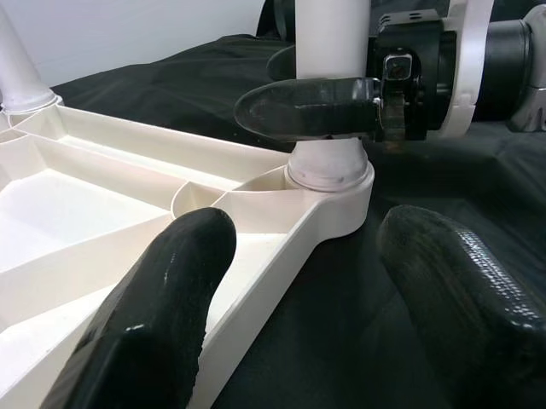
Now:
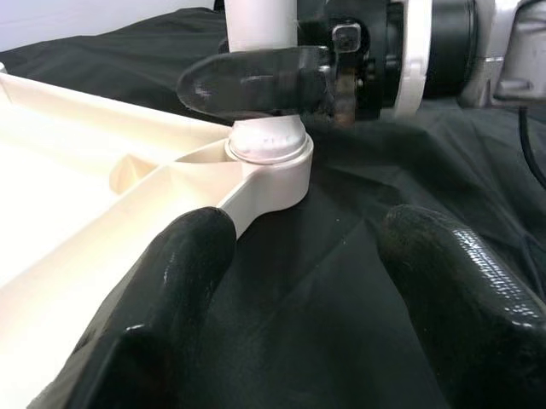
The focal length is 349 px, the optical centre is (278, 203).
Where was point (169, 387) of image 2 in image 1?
on the gripper
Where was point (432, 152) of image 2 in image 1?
[502, 181]
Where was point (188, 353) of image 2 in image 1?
on the gripper
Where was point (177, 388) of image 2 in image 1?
on the gripper
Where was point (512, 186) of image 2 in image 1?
out of view
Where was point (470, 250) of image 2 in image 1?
on the gripper
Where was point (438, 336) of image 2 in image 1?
on the gripper
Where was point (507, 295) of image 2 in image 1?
on the gripper
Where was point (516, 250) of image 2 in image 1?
out of view
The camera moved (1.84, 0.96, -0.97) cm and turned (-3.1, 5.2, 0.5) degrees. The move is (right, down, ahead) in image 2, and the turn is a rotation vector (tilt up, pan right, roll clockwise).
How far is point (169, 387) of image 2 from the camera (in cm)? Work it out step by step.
Match in image 1: it moves with the camera, so can't triangulate
Depth ~ 6.1 cm
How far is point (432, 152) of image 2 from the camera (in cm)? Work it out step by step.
Match in image 1: (502, 181)
Lens distortion: small
Without the rotation = (502, 181) rotated by (3.1, -5.2, -0.5) degrees = (460, 162)
Disparity in x = 460 - 432 = 28 px
Pixels from centre = 460 - 278 = 182 px
Depth = (focal length * move right - pixels from centre * move ahead) / disparity = (349 * 1.84 - 182 * (-0.97)) / 28 = (642.16 - (-176.54)) / 28 = 818.7 / 28 = 29.2 cm
